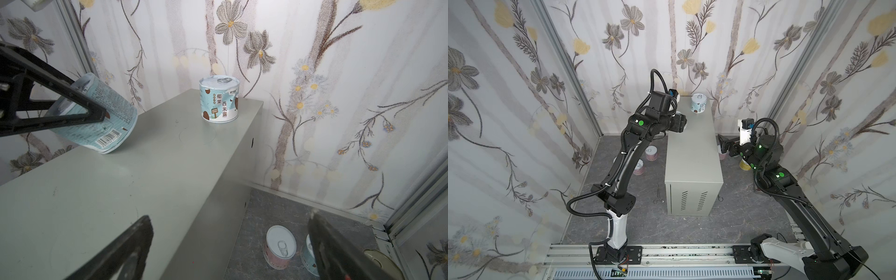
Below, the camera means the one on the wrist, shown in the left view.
Which way and how far, horizontally and vertically, to line the fingers up with the pale-blue can at pixel x=113, y=121?
a: 14 cm to the right, then 1 cm up b: 14 cm to the left, then 1 cm up
Answer:
b
How far apart sideways are the gripper tips and the pink can at pixel x=280, y=247, and in what direction?
a: 13 cm to the left b: 13 cm to the right
Answer:
b
How far should I advance the hand so its fingertips are level with the pale-blue can at pixel x=113, y=121?
a: 18 cm b: 27 cm c: 12 cm
Answer:
c
